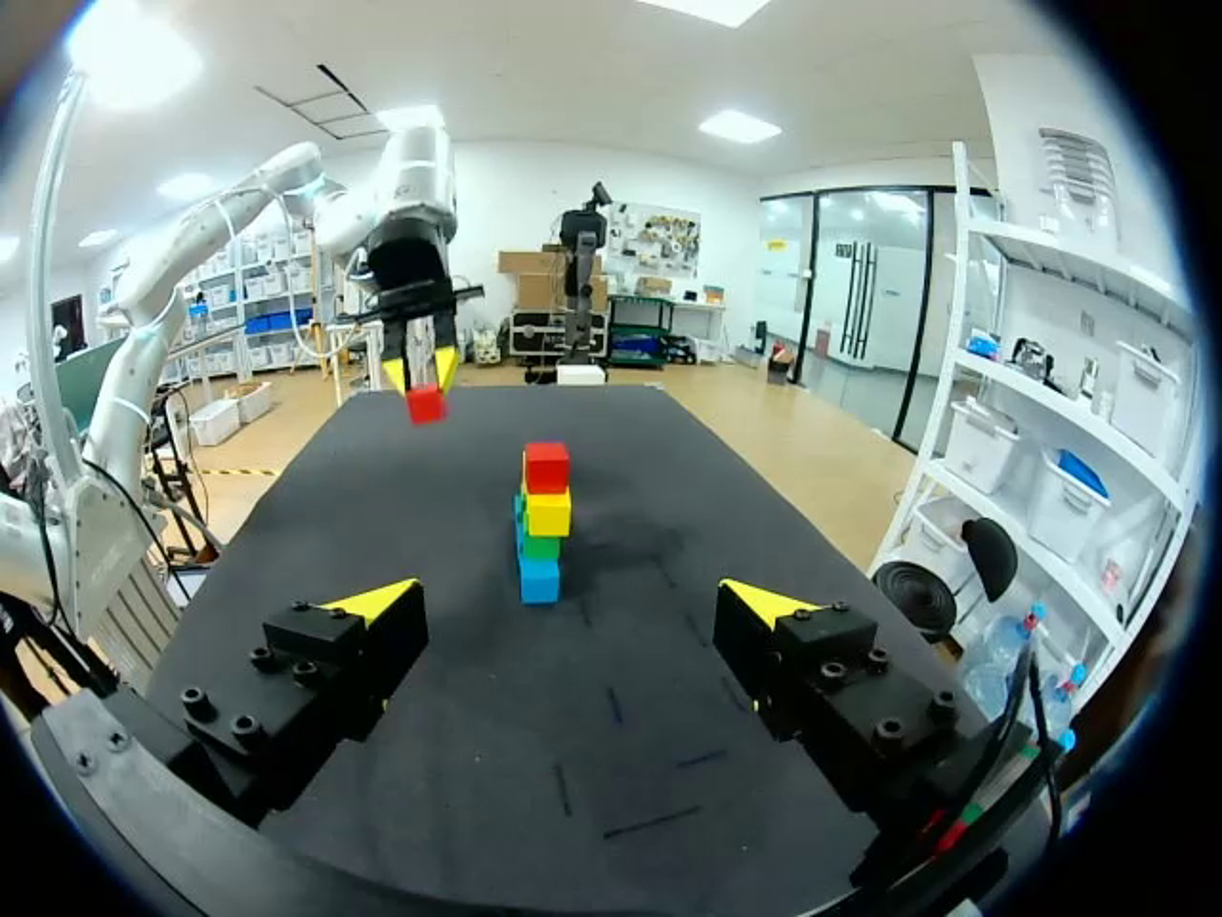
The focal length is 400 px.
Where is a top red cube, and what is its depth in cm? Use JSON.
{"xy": [545, 457], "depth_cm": 29.7}
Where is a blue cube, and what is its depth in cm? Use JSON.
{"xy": [541, 574], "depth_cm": 30.7}
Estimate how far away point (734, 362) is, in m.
4.840
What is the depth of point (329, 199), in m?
0.368
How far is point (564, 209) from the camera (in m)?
3.942
